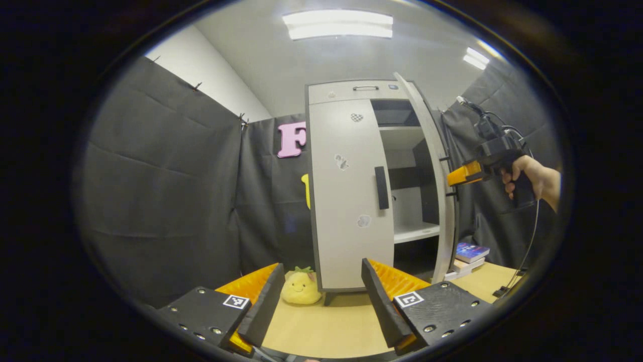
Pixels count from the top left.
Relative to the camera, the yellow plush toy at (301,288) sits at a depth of 21 inches.
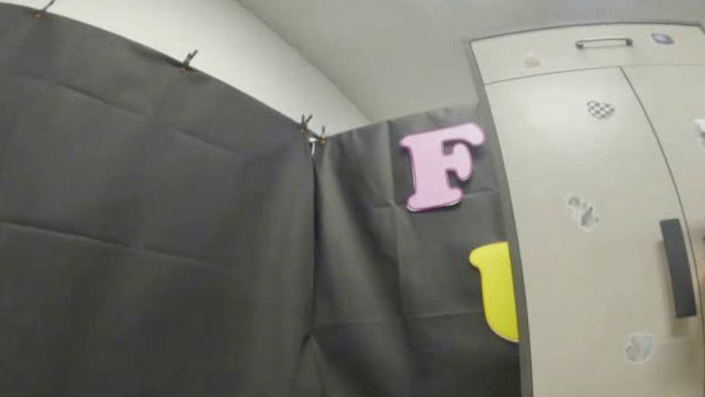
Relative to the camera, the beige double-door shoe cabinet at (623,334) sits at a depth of 15 inches.
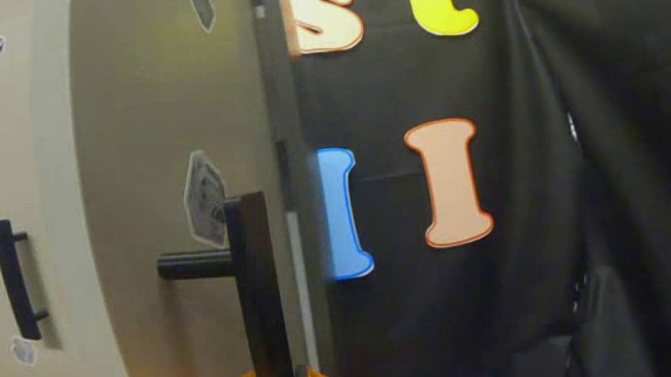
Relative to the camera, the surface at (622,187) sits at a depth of 23 inches.
